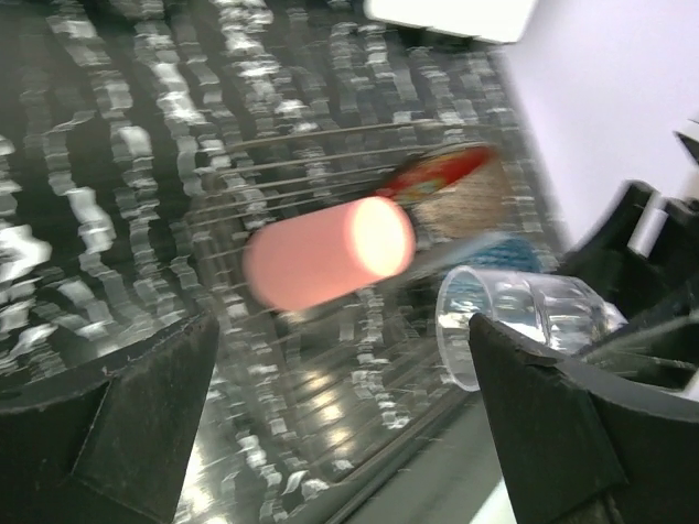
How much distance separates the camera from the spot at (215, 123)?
0.424 metres.
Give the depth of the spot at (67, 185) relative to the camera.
0.331 metres.
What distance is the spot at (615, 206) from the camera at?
0.311 metres.
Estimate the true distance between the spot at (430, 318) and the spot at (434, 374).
0.071 metres.
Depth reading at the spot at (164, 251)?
0.367 metres.
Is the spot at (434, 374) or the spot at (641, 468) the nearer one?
The spot at (641, 468).
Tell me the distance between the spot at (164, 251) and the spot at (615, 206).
0.358 metres.
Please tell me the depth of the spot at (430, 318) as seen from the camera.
0.556 metres.
